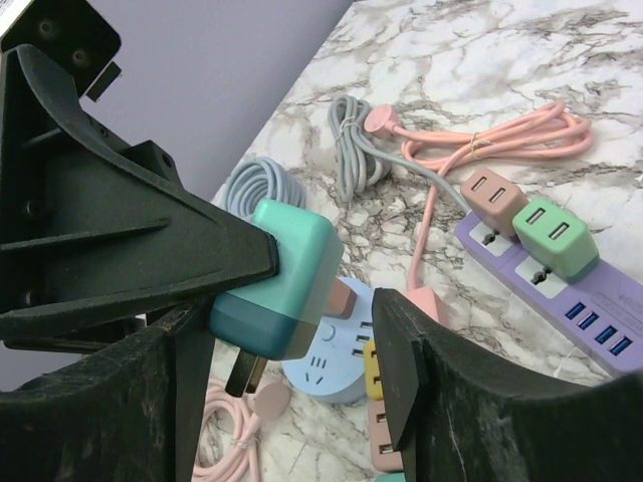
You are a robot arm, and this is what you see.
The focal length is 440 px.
Comparing closeness to the camera, which of these claims is a mistake: the teal plug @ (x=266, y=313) is nearer or the purple power strip is nearer? Answer: the purple power strip is nearer
If the image were rotated 180 degrees in its own plane, which side of the purple power strip would the teal plug be on, right or left? Answer: right
Would pushing the purple power strip to the left, as seen from the camera, move it toward the teal plug? Answer: yes
A shout from the camera bounces off each object. Which of the teal plug or the purple power strip sends its echo back slower? Answer: the purple power strip
